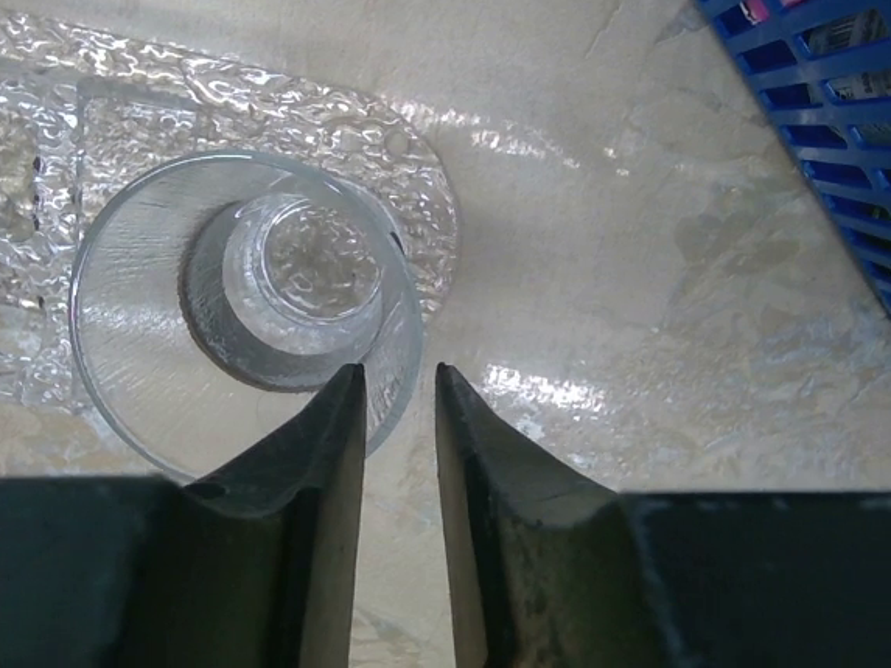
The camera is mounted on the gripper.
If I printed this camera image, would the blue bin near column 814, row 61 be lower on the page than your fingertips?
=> no
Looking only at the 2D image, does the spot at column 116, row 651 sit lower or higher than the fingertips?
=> lower
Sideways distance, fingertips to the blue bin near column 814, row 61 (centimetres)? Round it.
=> 12 centimetres right
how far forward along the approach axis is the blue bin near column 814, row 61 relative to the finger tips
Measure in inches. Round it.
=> 3 inches
